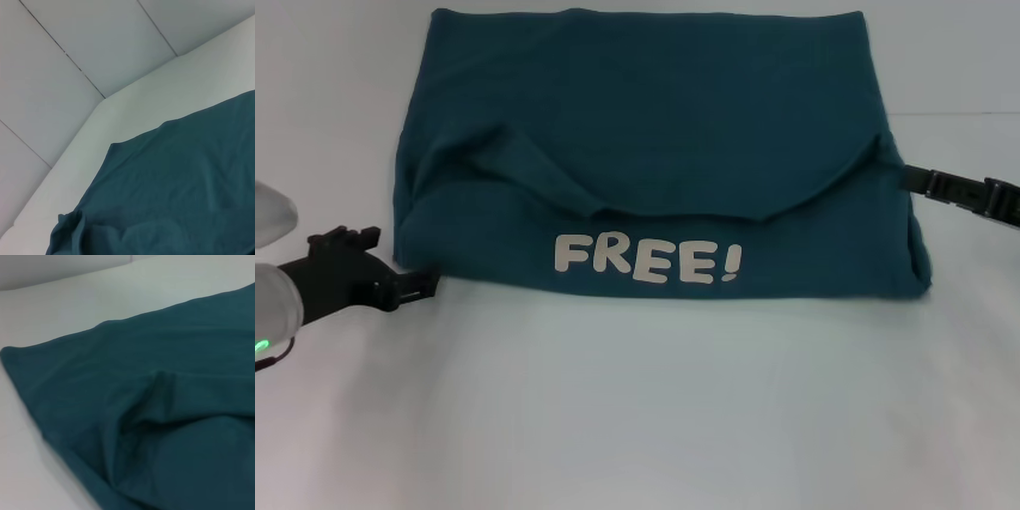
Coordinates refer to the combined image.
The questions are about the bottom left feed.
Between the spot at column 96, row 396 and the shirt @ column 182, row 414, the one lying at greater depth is the spot at column 96, row 396.
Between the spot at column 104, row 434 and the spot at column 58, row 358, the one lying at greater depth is the spot at column 58, row 358.
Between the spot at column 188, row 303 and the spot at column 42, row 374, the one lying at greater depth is the spot at column 188, row 303.
